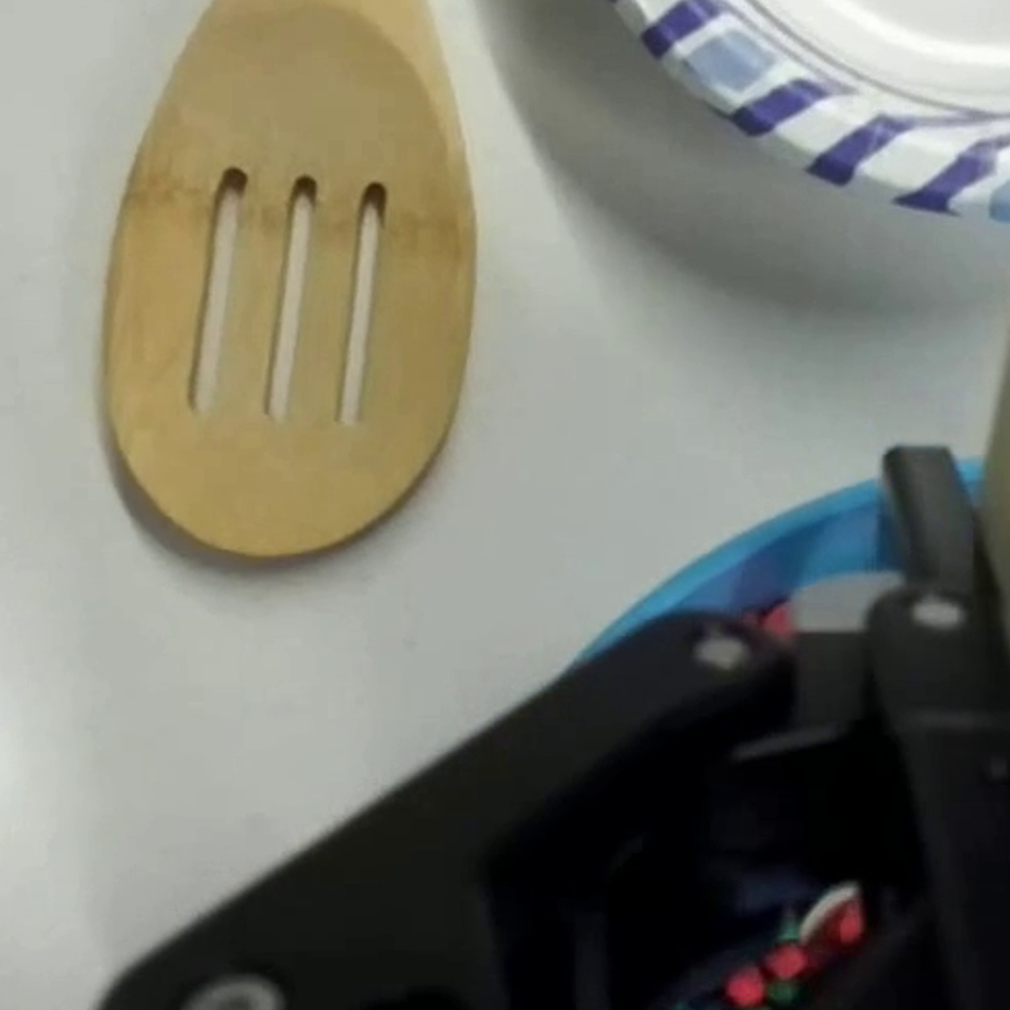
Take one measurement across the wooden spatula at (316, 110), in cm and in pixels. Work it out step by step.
Actual size ≈ 4.9 cm
Endpoints: (158, 105), (455, 115)
Size in the image = √((455 − 158)² + (115 − 105)²) = 297 px
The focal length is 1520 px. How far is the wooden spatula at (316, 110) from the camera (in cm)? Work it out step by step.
Distance = focal length × actual size ÷ size in the image = 1520 × 4.9 ÷ 297 = 25.1 cm
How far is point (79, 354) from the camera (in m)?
0.257
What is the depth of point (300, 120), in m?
0.254
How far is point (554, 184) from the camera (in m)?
0.259
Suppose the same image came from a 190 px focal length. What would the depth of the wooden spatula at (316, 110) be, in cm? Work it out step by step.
Distance = focal length × actual size ÷ size in the image = 190 × 4.9 ÷ 297 = 3.1 cm
